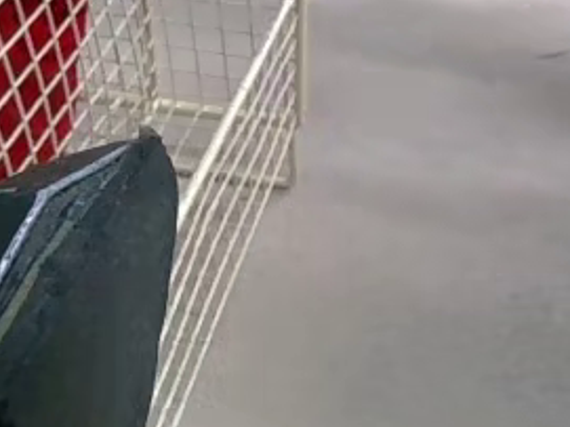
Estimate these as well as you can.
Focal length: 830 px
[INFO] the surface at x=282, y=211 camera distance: 37.8 centimeters
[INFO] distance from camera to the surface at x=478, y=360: 31.7 centimeters
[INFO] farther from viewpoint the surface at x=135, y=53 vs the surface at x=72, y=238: the surface at x=135, y=53
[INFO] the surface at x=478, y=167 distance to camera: 39.2 centimeters
